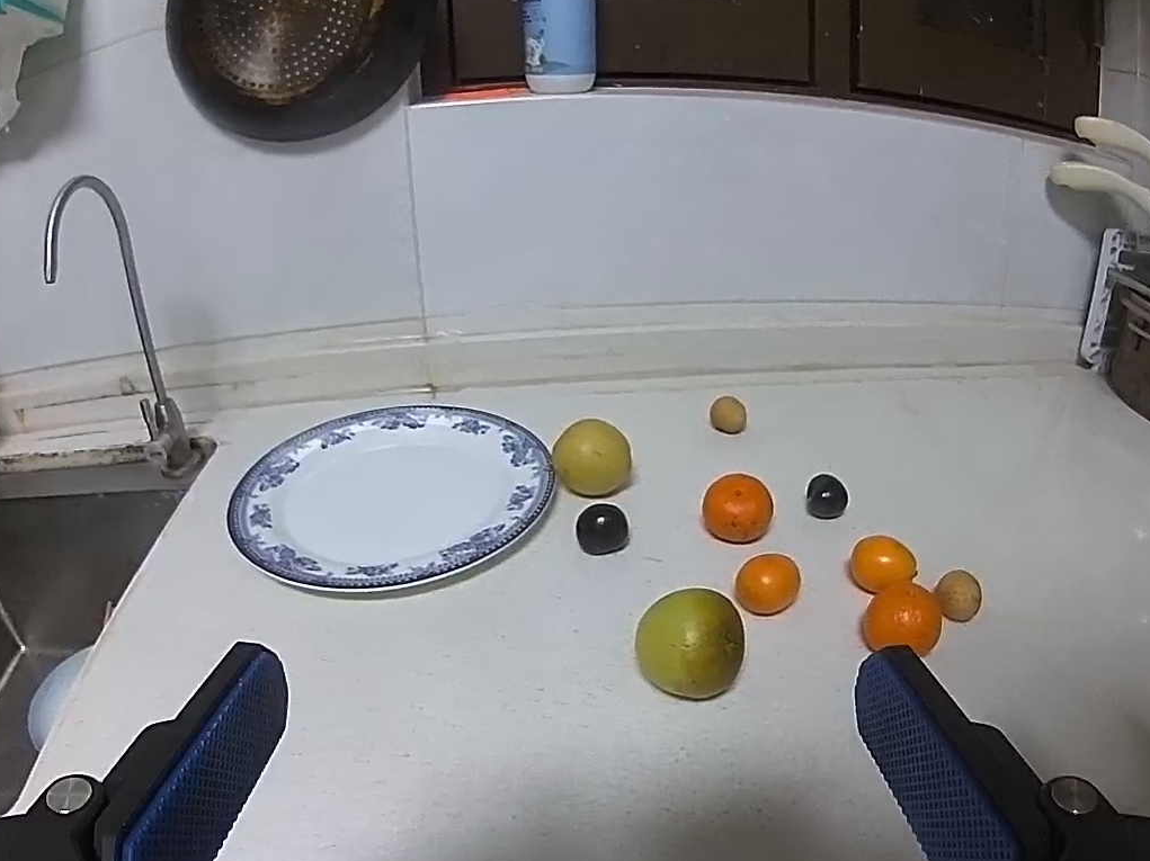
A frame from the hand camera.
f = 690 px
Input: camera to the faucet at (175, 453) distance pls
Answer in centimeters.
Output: ~51.2 cm
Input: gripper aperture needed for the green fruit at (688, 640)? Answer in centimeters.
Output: ~4.8 cm
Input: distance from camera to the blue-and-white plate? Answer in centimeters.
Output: ~44.6 cm
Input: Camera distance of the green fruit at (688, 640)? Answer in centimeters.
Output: ~27.8 cm
